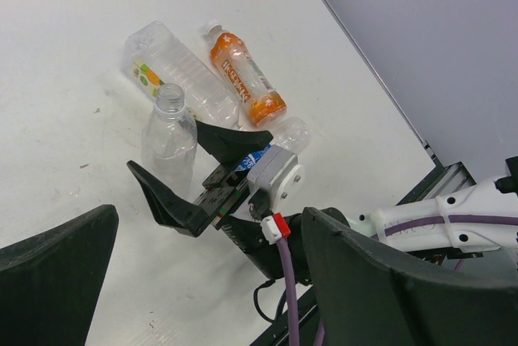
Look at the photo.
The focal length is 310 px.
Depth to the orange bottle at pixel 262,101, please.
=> Approx. 53.8 cm.
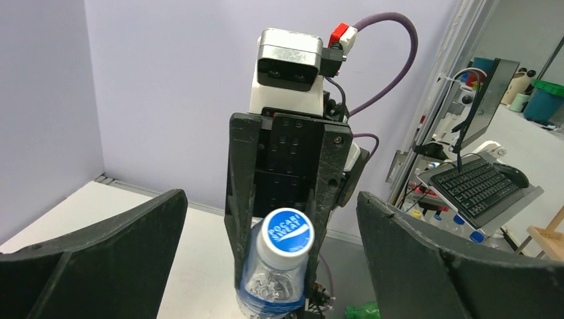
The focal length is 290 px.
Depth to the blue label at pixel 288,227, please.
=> Approx. 16.3 cm.
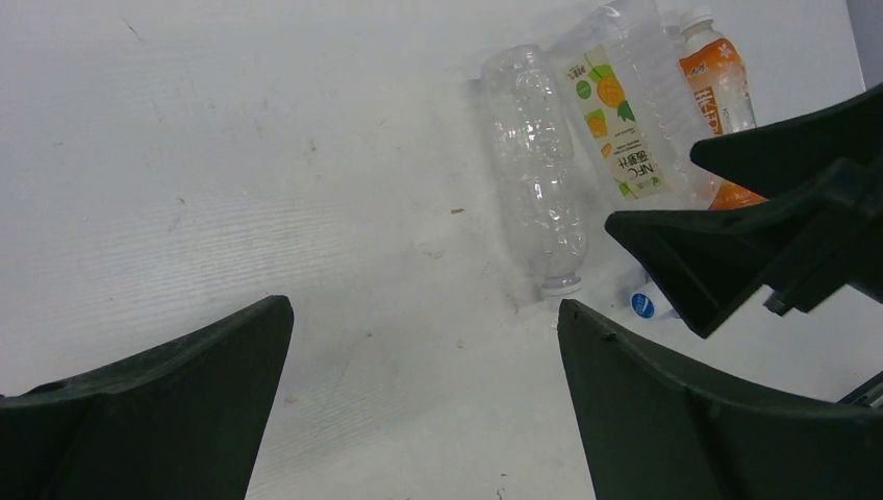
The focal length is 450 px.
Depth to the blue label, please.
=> Approx. 41.7 cm.
